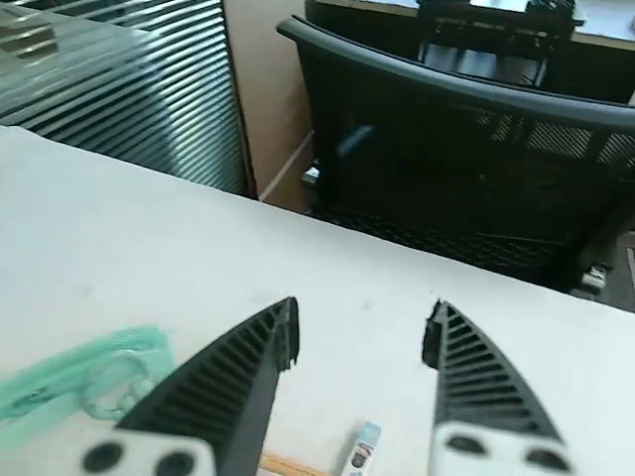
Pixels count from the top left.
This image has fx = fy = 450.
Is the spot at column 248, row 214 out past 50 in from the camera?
no

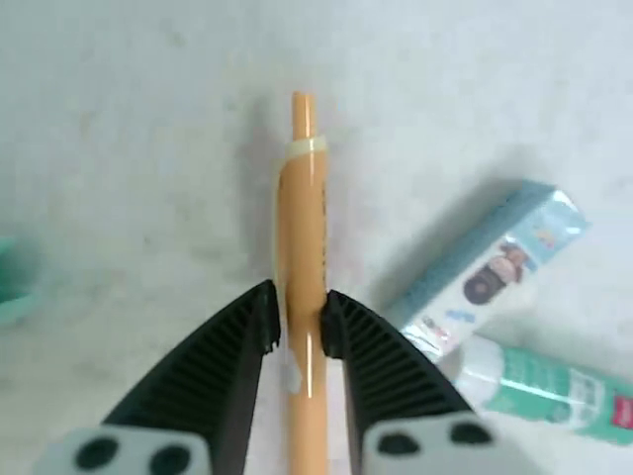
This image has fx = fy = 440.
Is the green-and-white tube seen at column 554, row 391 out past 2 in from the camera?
yes

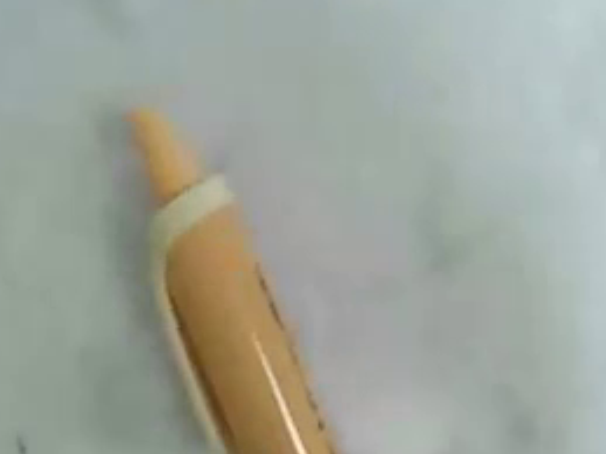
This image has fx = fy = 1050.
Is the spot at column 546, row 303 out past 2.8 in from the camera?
yes

